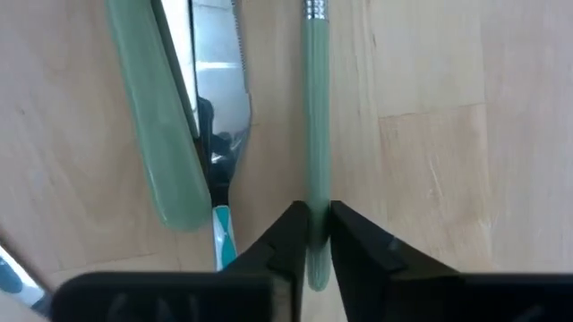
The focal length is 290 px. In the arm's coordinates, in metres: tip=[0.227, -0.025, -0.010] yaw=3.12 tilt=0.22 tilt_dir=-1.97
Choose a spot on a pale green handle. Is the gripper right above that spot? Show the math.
Pale green handle: pixel (315, 170)
Where the gripper would land: (315, 211)
Offset right in the image ≈ -0.001 m
Offset up in the image ≈ 0.017 m
Image right, in the arm's axes = (cos(yaw), sin(yaw)) = (cos(3.12), sin(3.12)) = (-1.000, 0.022)
Image up, in the arm's axes = (-sin(yaw), cos(yaw)) = (-0.022, -1.000)
Move = offset right × image right + offset up × image up = -0.001 × (-1.000, 0.022) + 0.017 × (-0.022, -1.000) = (0.001, -0.017) m
Goal = tip + move = (0.227, -0.025) + (0.001, -0.017) = (0.228, -0.042) m
Distance to move = √(0.001² + (-0.017)²) = 0.017 m
Lined up (within 0.02 m)? 0.017 < 0.02, so yes
